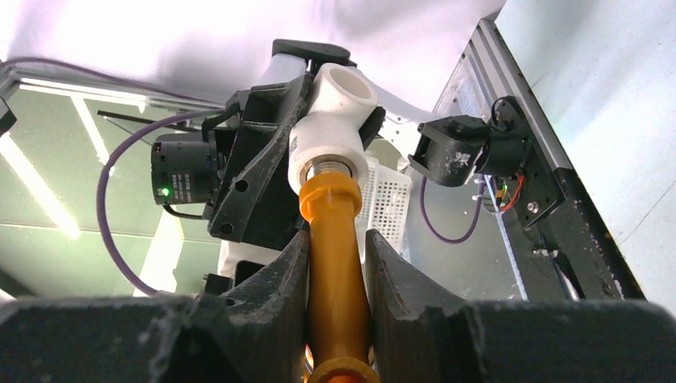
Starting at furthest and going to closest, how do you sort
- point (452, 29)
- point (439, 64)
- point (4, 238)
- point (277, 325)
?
point (4, 238)
point (439, 64)
point (452, 29)
point (277, 325)

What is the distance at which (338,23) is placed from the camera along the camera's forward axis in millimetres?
646

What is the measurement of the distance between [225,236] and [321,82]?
118 mm

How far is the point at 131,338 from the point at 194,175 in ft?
0.896

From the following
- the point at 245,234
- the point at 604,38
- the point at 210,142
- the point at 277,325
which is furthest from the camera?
the point at 604,38

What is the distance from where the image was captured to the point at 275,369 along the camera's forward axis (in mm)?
65

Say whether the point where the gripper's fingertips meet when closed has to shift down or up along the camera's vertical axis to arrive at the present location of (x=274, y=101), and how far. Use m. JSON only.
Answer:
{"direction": "up", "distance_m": 0.073}

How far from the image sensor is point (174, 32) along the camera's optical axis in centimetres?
65.4

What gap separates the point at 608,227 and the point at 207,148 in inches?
15.39

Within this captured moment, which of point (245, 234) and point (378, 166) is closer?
point (245, 234)

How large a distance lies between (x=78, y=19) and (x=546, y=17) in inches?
31.33

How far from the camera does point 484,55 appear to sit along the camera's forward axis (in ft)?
1.996

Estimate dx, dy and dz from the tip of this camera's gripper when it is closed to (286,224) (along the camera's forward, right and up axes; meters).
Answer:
(0.091, -0.037, -0.005)

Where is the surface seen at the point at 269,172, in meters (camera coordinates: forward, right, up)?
(0.197, -0.041, 0.011)

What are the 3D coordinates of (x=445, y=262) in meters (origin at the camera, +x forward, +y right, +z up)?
(0.654, 0.199, -0.134)

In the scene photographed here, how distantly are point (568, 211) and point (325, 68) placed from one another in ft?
1.164

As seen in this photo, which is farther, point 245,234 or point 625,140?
point 625,140

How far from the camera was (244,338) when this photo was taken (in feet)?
0.154

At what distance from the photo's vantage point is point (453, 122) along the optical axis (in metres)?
0.424

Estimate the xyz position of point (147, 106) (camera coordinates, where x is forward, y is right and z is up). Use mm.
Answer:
(764, -435, 192)

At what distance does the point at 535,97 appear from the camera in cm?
48.8

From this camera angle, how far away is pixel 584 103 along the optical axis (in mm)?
385

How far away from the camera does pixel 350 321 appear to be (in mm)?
100

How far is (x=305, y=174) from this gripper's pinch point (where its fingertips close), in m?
0.030

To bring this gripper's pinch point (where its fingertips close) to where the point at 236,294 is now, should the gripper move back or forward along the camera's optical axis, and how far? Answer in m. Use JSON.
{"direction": "back", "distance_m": 0.070}

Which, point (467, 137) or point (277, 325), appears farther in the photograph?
point (467, 137)

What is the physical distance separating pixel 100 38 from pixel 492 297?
2.774ft
